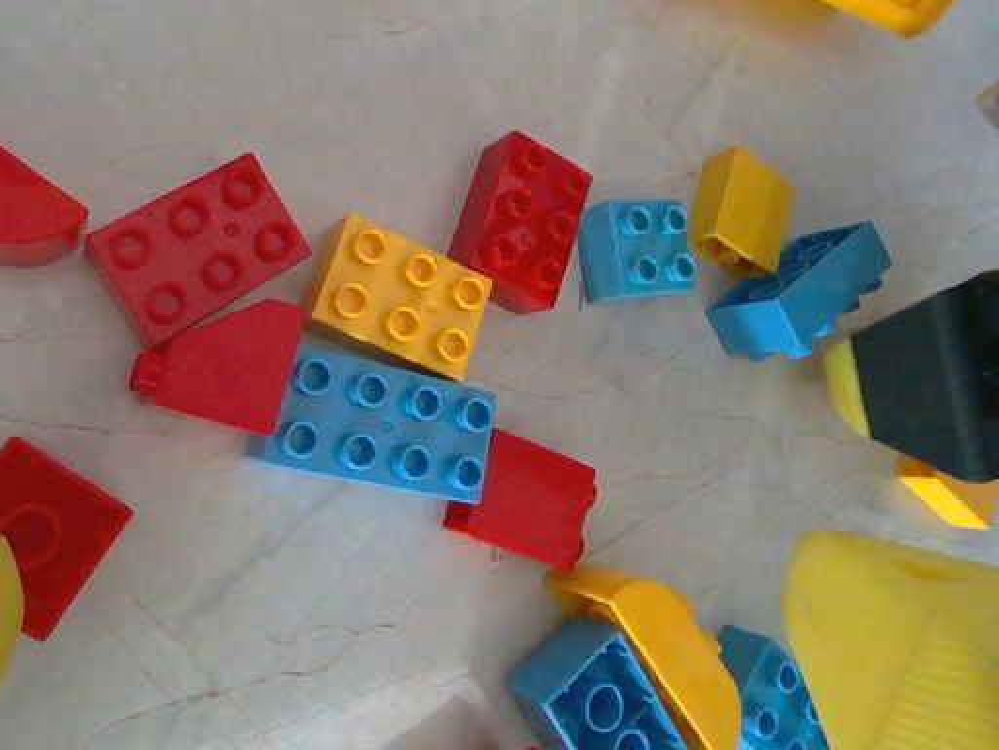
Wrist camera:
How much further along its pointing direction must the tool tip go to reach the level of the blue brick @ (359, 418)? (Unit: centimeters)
9.9 cm
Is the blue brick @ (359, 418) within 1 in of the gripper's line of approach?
nope
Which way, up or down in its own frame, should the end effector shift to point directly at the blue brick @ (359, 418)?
down
